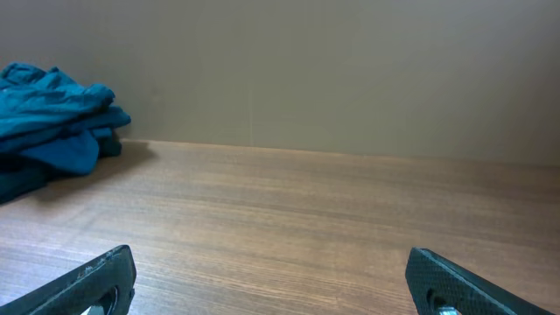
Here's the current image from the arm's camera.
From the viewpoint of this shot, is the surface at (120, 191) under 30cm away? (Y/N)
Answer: N
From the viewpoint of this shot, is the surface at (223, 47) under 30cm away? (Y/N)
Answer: N
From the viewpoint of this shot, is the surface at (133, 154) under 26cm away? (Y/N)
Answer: N
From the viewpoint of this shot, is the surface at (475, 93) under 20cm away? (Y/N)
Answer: N
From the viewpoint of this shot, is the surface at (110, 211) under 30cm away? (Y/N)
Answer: N
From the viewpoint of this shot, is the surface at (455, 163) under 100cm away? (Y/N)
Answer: Y
